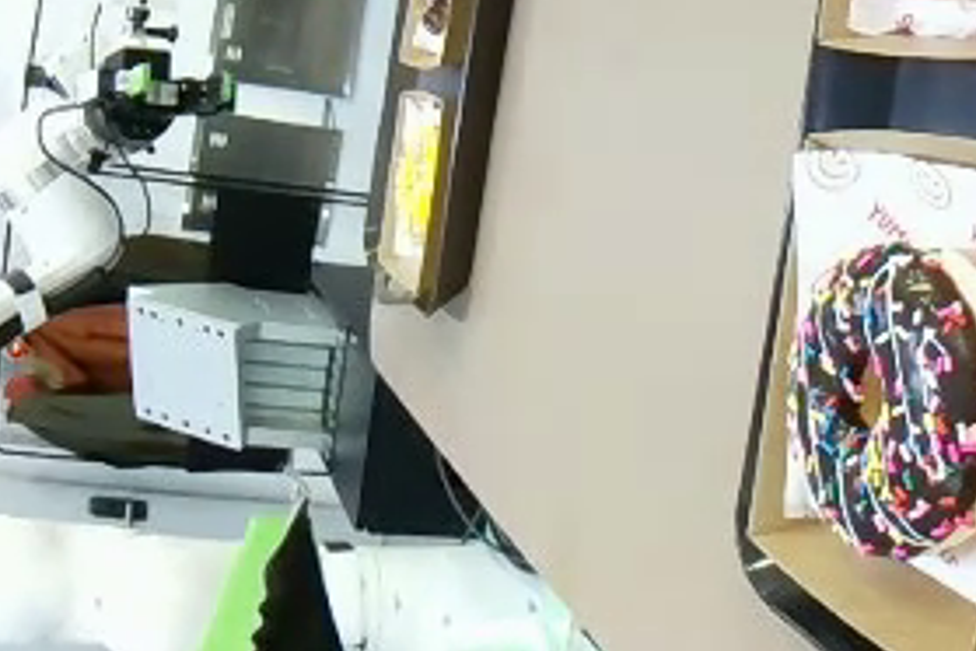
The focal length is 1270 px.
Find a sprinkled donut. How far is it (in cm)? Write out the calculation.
Location: (904, 330)
Opposite edges: (887, 553), (924, 254)
Apparent span = sqrt((924 - 887)**2 + (553 - 254)**2) = 301 px
Physical span ~ 8.9 cm
Distance from the camera = focal length * physical span / apparent span = 1270 * 8.9 / 301 = 37.6 cm
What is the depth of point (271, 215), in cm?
262.9
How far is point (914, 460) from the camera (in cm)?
34.4
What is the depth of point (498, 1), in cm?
89.1
